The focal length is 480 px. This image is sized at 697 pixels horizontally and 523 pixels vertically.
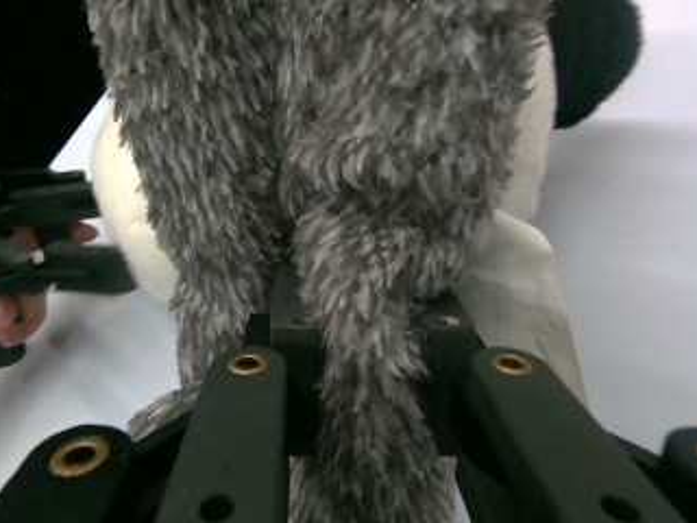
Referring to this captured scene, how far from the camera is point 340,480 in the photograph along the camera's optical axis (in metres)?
0.080

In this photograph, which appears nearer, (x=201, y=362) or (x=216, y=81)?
(x=216, y=81)

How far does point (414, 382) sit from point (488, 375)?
13mm

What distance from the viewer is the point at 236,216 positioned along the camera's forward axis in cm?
9.4

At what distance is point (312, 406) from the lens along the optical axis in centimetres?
8.0

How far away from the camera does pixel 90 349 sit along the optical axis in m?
0.305

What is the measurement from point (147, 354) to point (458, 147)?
0.253 m

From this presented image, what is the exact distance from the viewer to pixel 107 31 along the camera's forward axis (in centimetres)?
8.3

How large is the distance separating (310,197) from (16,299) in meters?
0.235

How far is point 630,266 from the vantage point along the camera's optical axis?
179mm

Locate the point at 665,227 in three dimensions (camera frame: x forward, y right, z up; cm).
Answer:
(18.0, 11.4, 1.2)

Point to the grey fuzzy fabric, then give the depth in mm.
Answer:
[332, 131], 82 mm

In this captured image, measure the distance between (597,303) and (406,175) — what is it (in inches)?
5.12

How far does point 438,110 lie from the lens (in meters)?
0.077

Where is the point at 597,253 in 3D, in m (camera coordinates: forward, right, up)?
(0.186, 0.094, 0.003)

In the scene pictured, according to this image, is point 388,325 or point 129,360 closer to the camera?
point 388,325

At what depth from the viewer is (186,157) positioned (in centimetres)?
9.0
